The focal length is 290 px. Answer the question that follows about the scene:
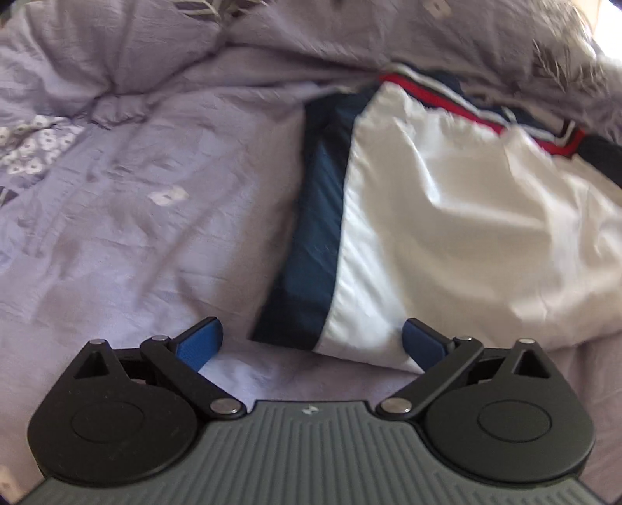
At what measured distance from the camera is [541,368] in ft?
0.212

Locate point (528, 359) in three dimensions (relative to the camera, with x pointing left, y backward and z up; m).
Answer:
(-0.072, -0.072, -0.035)

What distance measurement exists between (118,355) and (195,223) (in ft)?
0.426

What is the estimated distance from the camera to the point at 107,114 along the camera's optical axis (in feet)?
0.905

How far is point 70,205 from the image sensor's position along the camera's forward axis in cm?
20.9

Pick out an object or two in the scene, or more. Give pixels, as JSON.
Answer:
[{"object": "white jacket", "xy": [467, 218]}, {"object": "navy side panel", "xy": [315, 233]}]

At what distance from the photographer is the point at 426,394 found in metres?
0.063

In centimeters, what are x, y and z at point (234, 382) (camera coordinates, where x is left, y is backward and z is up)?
(3.5, -12.2, -6.0)

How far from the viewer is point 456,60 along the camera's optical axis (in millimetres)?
302

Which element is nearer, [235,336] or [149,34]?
[235,336]

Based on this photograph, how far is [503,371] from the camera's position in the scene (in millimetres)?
66

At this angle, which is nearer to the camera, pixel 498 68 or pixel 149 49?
pixel 149 49

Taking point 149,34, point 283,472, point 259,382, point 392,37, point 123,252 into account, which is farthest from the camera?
point 392,37

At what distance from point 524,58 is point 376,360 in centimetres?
45.9

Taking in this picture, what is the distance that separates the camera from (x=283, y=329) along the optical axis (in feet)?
0.435

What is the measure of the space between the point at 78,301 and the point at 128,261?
47 millimetres

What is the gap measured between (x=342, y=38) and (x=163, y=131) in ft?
0.760

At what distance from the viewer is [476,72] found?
31.3cm
